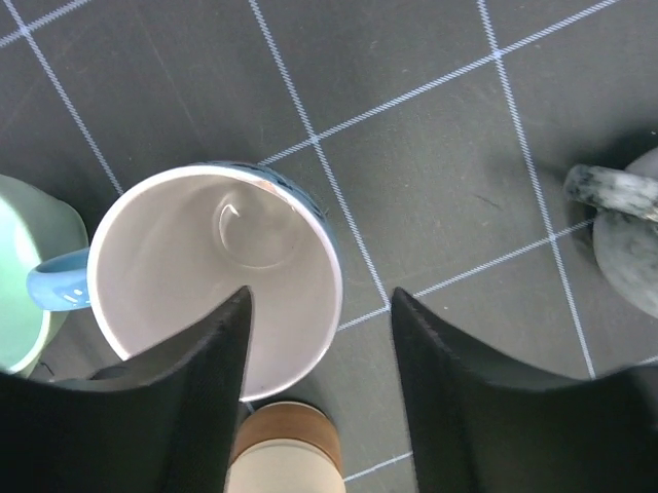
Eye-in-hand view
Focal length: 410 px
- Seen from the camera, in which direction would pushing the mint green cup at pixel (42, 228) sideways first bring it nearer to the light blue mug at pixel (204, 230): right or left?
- Right.
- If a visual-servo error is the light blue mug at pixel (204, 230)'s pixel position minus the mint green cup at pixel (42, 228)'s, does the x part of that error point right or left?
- Right.
